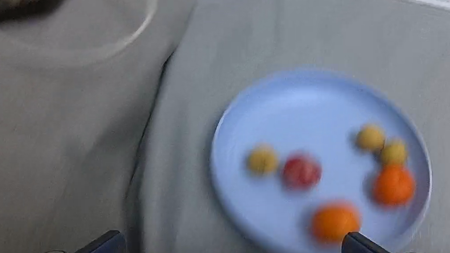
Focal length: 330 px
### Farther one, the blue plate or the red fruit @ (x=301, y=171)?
blue plate

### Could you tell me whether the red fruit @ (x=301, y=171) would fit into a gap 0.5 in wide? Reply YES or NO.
NO

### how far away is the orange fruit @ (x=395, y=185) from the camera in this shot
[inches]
9.9

